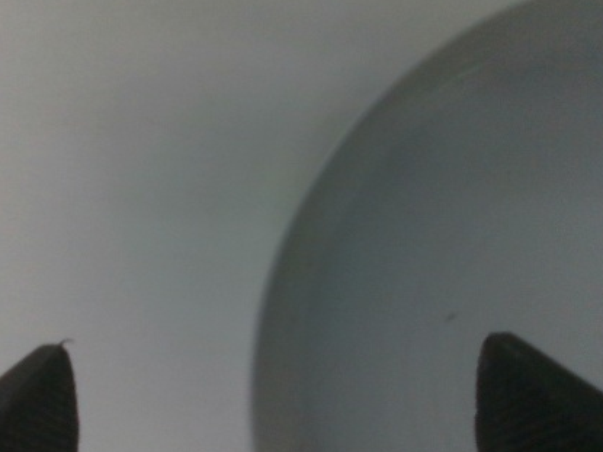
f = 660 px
**Question:** depth from camera for the point at (446,343)
(A) 94 millimeters
(B) 180 millimeters
**Answer:** B

**Question:** Estimate the true distance between the point at (262,194) and the point at (515,298).
(A) 73 millimeters
(B) 168 millimeters
(C) 49 millimeters
(D) 111 millimeters
**Answer:** A

**Question:** Any idea how far the point at (105,220) is from the point at (406,407)?
(A) 94 millimeters
(B) 48 millimeters
**Answer:** A

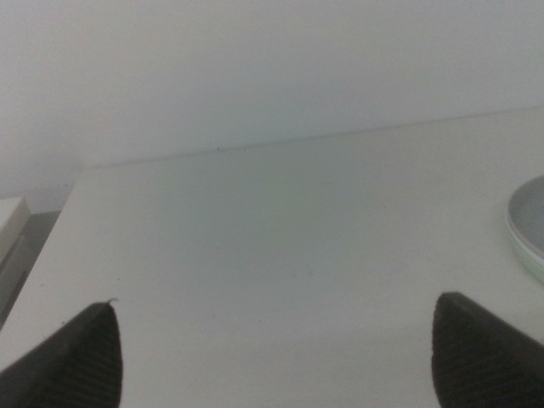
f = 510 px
**Question:** depth from camera for the point at (336,129)
(A) 648 millimeters
(B) 365 millimeters
**Answer:** A

**Question:** Estimate the true distance between the point at (479,25) and the point at (289,53).
(A) 114 millimeters
(B) 219 millimeters
(C) 60 millimeters
**Answer:** B

**Question:** Any idea how far the point at (328,52) is from the point at (43,87)?
(A) 333 millimeters
(B) 631 millimeters
**Answer:** A

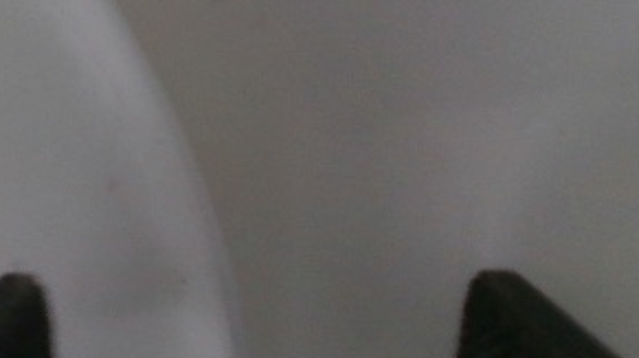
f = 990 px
**Question:** depth from camera for the point at (69,51)
(A) 144 millimeters
(B) 68 millimeters
**Answer:** A

**Question:** Estimate the true distance between the point at (323,328) and the point at (268,34).
(A) 42 millimeters
(B) 21 millimeters
**Answer:** A

**Question:** Any idea how far the point at (69,51) is from the point at (501,244)?
(A) 146 millimeters
(B) 68 millimeters
**Answer:** B

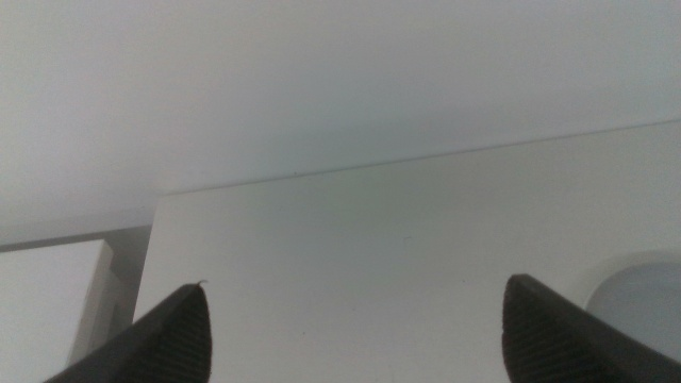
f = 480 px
**Question:** depth from camera for the point at (272,116)
(A) 209 millimeters
(B) 340 millimeters
(C) 553 millimeters
**Answer:** C

**Question:** Estimate the true distance between the point at (272,116) and the point at (650,261).
(A) 240 millimeters
(B) 136 millimeters
(C) 423 millimeters
**Answer:** C

**Question:** Any idea how far the point at (508,79) is from the point at (520,362)?
(A) 982 millimeters
(B) 3888 millimeters
(C) 1954 millimeters
(D) 494 millimeters
**Answer:** D

